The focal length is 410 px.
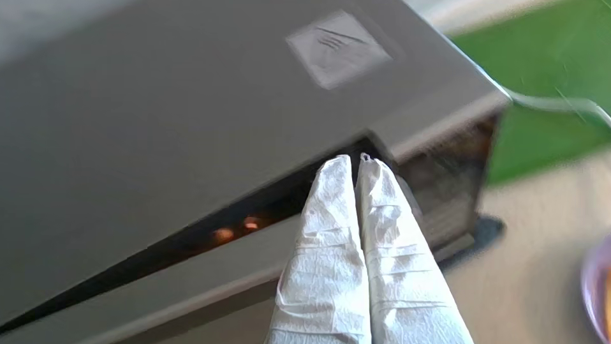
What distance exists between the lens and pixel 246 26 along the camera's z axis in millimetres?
407

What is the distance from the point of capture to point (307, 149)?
0.307 meters

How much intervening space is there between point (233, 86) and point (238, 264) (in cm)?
16.7

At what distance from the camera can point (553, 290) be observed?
0.477 metres

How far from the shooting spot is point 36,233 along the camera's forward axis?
0.330 m

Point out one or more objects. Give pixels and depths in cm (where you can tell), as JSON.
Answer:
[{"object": "white cable", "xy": [610, 123]}, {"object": "green board", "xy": [573, 71], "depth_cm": 60.9}]

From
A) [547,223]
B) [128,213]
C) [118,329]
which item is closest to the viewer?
[118,329]

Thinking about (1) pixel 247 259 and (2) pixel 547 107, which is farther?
(2) pixel 547 107

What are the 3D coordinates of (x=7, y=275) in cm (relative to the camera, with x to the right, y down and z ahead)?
(-23.0, 8.0, 31.5)

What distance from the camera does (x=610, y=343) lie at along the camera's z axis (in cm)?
42.4

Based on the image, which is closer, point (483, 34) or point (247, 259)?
point (247, 259)

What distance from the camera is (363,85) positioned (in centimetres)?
32.7

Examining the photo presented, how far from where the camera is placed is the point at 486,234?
1.712 ft

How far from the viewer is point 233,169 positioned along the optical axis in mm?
314

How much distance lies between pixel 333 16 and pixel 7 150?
334 millimetres

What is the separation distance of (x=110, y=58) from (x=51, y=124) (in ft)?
0.299

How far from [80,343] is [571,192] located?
1.885 feet

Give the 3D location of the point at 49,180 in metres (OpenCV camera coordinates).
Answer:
(-0.223, 0.008, 0.360)
